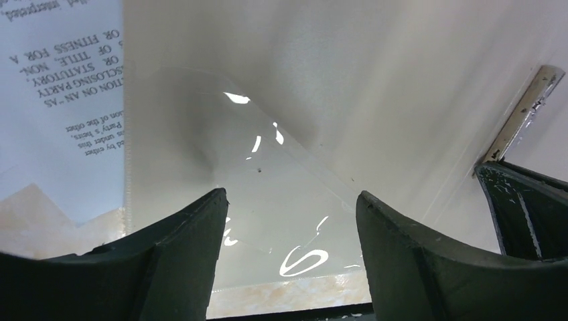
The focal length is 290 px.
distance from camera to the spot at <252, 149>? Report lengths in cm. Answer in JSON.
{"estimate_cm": 15.7}
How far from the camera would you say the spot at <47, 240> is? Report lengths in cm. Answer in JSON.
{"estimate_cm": 14.2}
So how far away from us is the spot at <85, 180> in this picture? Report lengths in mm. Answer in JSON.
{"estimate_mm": 133}
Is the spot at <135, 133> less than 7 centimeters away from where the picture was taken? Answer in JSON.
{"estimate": false}
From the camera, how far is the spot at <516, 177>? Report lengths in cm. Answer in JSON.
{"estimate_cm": 21.3}
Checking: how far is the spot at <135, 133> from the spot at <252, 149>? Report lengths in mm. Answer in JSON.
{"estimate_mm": 57}
